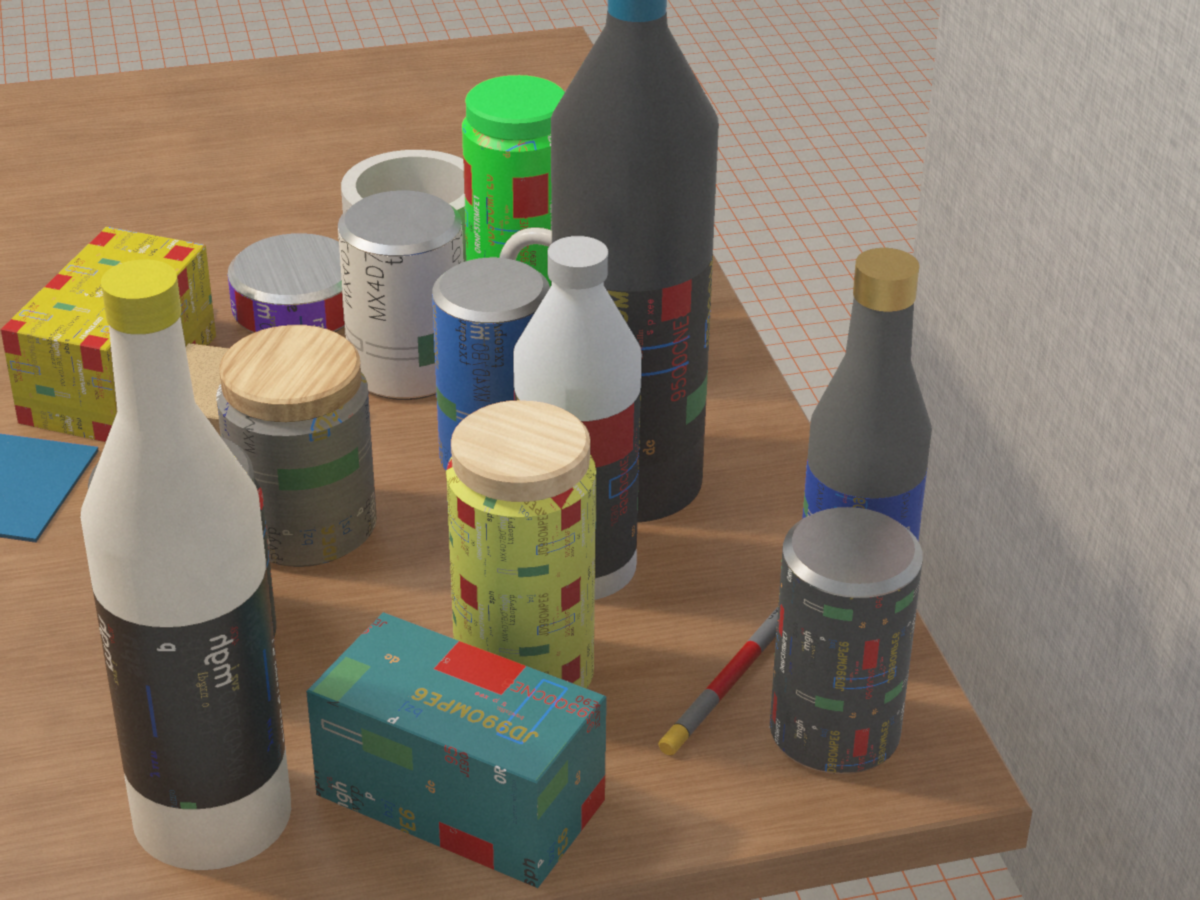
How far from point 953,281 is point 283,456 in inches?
36.12

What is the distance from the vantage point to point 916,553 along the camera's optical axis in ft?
3.310

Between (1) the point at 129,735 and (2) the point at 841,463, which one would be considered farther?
(2) the point at 841,463

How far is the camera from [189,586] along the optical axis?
90.8cm

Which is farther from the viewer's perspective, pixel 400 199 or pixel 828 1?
pixel 828 1

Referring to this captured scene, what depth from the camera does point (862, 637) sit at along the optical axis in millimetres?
1003

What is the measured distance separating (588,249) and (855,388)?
15.3 centimetres

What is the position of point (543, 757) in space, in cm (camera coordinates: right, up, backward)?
(-2.6, -13.9, -97.0)

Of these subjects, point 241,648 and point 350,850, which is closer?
point 241,648

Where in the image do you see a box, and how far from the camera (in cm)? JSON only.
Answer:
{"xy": [77, 333], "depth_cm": 125.2}

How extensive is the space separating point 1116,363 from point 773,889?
70.8 centimetres

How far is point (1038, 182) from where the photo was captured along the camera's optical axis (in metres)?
1.699

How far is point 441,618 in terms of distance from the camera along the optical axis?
1154 millimetres

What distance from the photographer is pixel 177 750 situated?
37.83 inches

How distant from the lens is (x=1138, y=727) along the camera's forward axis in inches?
65.29

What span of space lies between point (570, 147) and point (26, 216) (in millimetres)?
556

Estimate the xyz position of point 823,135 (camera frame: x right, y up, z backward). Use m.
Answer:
(0.327, 0.460, -3.134)

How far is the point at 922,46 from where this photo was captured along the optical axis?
337.9 centimetres
